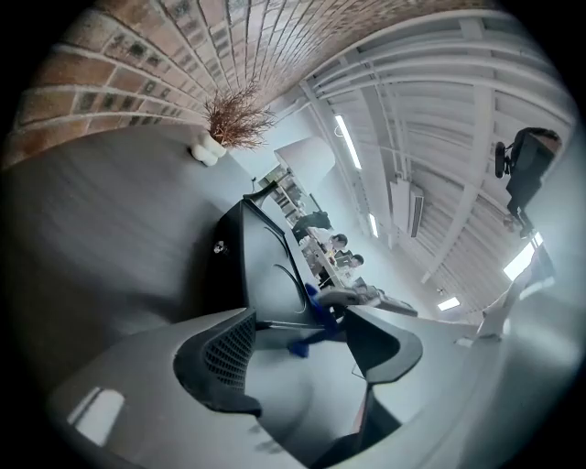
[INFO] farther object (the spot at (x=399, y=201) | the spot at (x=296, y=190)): The spot at (x=296, y=190)
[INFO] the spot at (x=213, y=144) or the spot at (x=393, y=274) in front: The spot at (x=213, y=144)
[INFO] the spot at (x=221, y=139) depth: 33.1 cm
